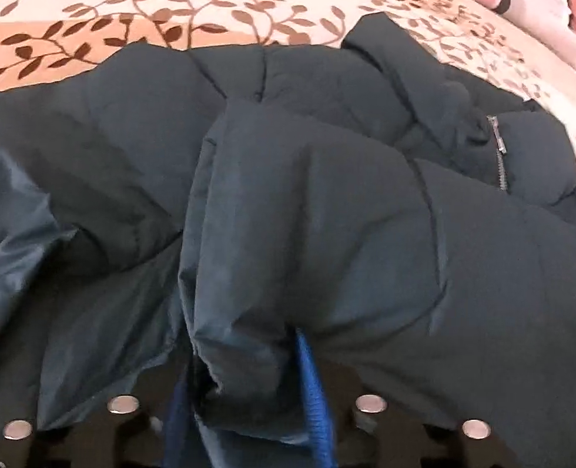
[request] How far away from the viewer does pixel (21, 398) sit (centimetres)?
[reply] 8.6 centimetres
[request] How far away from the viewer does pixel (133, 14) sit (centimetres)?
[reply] 25.7 centimetres
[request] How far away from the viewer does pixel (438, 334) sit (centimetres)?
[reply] 12.9 centimetres
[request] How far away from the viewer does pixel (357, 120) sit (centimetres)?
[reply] 19.8 centimetres
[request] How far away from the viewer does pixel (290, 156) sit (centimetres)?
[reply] 13.3 centimetres
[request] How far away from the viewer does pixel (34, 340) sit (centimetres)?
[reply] 9.6 centimetres
